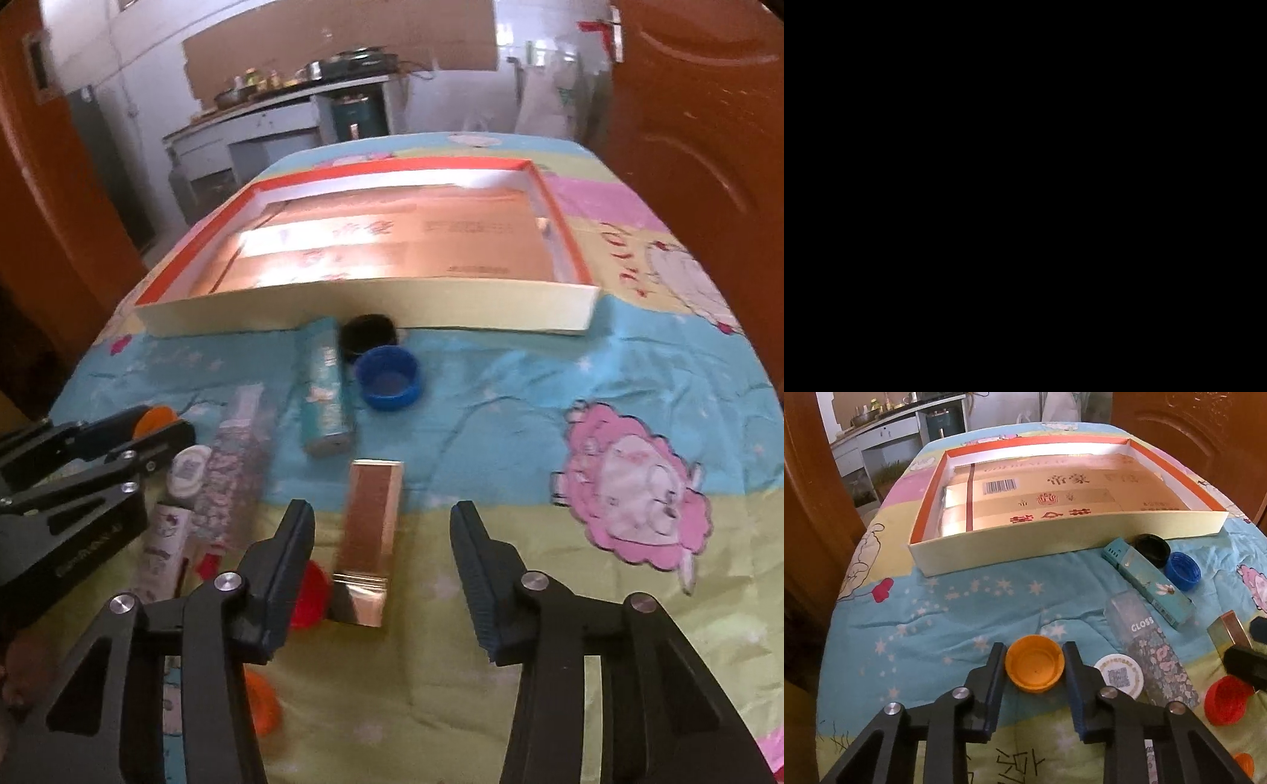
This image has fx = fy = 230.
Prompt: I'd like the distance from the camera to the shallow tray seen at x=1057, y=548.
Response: 6.6 inches

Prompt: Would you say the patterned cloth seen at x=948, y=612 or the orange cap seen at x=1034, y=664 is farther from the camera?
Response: The patterned cloth

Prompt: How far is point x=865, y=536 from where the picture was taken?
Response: 8.2 inches

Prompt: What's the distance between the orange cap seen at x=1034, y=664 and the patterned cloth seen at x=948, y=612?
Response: 2.7 inches

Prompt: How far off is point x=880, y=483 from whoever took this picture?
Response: 57.8 inches

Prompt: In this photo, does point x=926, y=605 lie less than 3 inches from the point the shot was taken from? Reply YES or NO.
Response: NO

